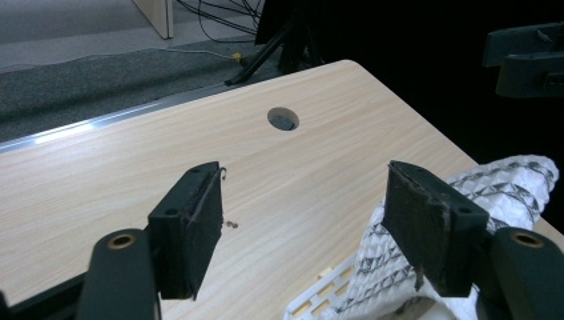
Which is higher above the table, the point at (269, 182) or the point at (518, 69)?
The point at (518, 69) is higher.
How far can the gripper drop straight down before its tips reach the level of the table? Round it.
The drop is 8 inches.
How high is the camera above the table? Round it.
The camera is at 11 inches.
